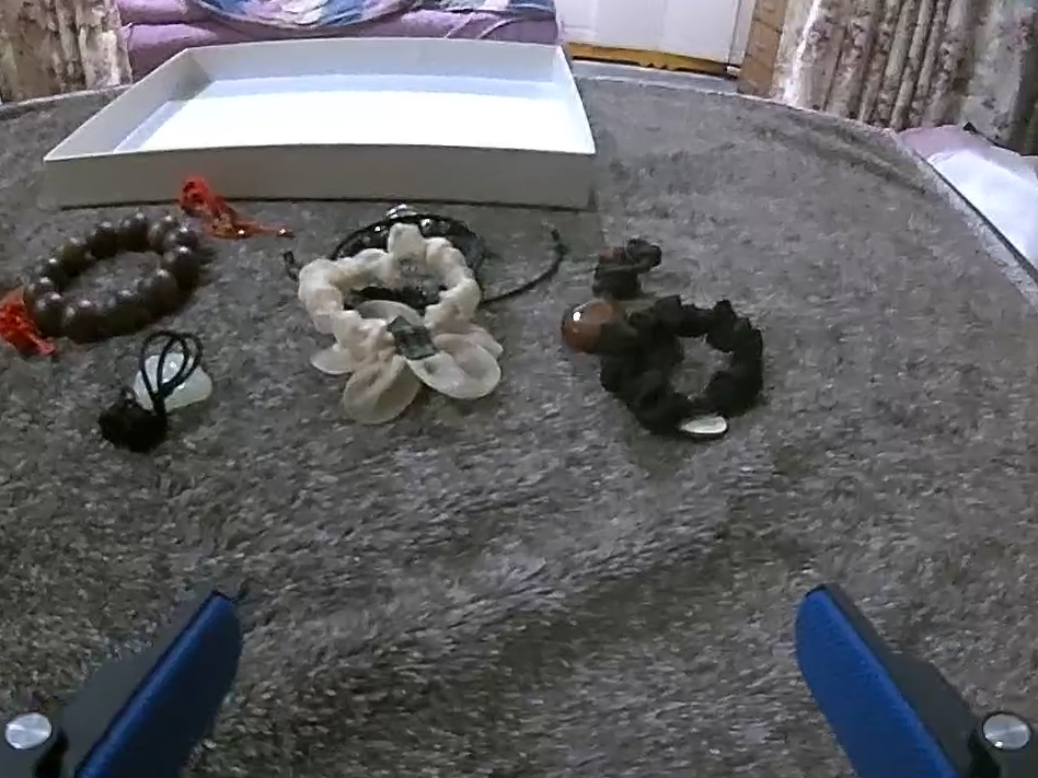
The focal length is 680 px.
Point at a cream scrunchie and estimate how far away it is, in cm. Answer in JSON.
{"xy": [460, 367], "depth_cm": 25.0}
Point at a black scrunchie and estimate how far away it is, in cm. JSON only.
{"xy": [643, 347], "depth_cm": 25.9}
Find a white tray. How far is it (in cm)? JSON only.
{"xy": [338, 119], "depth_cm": 44.4}
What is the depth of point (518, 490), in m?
0.217
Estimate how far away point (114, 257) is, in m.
0.304
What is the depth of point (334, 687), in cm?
16.0
